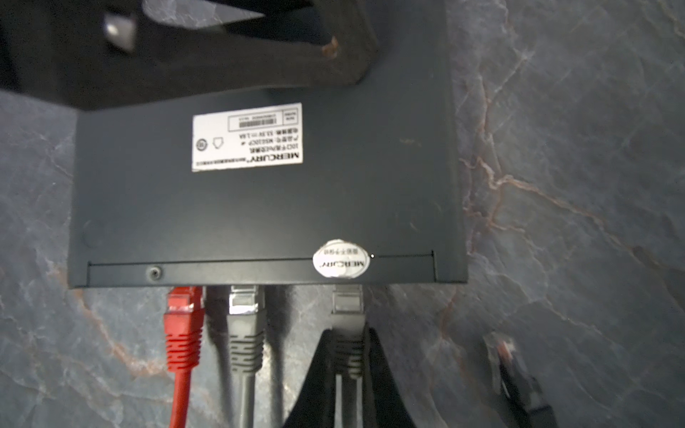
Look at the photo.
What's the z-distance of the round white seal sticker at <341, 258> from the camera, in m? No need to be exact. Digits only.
0.09
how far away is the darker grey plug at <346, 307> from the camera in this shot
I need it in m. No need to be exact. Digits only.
0.09
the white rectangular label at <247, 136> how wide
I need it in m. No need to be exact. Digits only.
0.02
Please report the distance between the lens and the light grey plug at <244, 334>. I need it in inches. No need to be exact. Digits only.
4
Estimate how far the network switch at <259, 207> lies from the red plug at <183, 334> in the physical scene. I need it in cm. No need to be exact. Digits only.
6
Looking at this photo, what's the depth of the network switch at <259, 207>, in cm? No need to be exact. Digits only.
9
